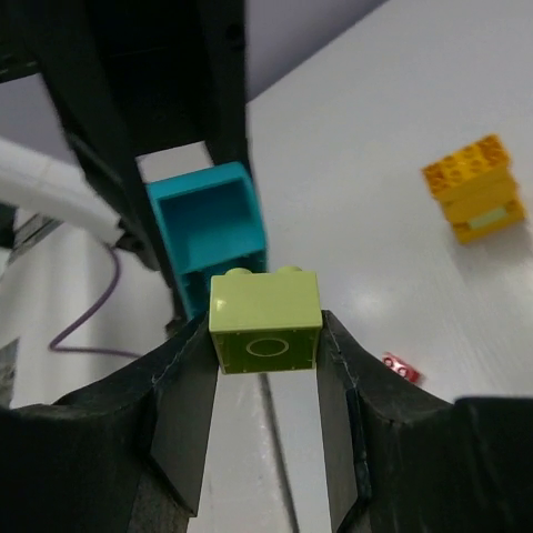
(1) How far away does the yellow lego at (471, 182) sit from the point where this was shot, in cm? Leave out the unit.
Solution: 34.3
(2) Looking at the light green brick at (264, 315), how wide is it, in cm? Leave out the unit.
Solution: 3.1
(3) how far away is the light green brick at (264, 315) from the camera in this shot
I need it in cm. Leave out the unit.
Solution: 12.3
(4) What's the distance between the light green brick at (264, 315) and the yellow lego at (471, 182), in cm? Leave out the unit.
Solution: 28.0
